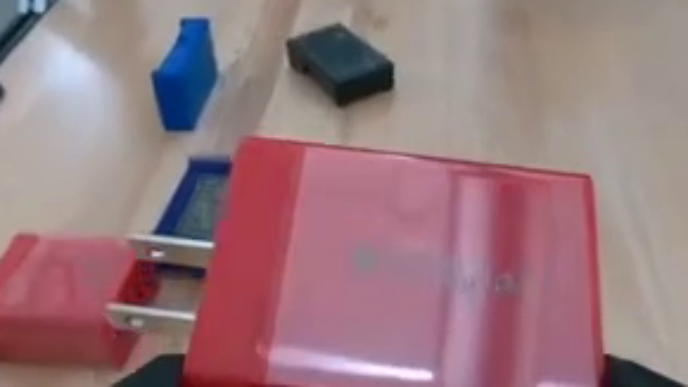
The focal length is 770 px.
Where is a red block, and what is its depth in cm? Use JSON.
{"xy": [55, 281], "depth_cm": 27.9}
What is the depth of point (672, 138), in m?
0.346
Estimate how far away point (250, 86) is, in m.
0.424
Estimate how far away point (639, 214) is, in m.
0.311
